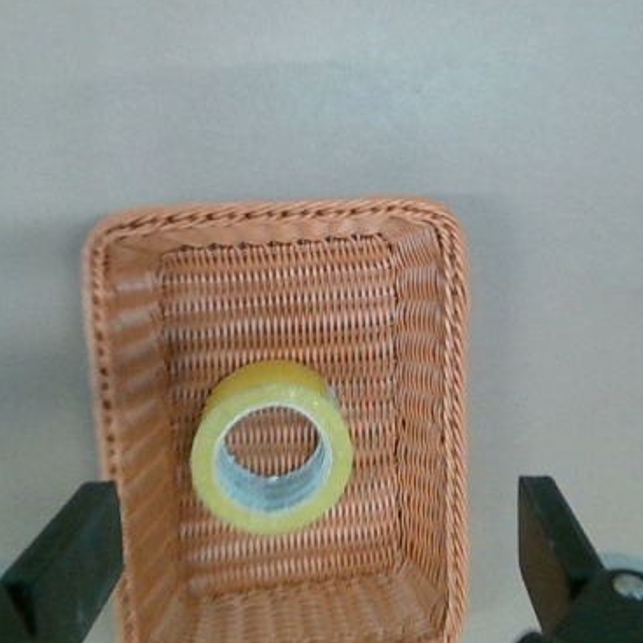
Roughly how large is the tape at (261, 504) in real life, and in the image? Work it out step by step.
Actual size ~ 11.9 cm
Opposite edges: (271, 360), (271, 533)
Apparent size = 533 - 360 = 173 px
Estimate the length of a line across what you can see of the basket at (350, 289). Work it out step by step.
Actual size ~ 24.3 cm
Opposite edges: (99, 432), (464, 426)
Apparent size = sqrt((464 - 99)**2 + (432 - 426)**2) = 365 px
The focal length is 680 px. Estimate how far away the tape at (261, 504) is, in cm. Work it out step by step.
Distance from the camera = focal length * actual size / apparent size = 680 * 11.9 / 173 = 46.8 cm
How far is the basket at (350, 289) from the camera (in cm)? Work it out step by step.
Distance from the camera = focal length * actual size / apparent size = 680 * 24.3 / 365 = 45.3 cm
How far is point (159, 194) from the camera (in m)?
0.47
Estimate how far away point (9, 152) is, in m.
0.46
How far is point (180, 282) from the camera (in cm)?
48.2
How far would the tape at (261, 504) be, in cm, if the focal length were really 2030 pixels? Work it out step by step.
Distance from the camera = focal length * actual size / apparent size = 2030 * 11.9 / 173 = 139.6 cm
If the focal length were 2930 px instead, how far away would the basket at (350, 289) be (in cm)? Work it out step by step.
Distance from the camera = focal length * actual size / apparent size = 2930 * 24.3 / 365 = 195.1 cm
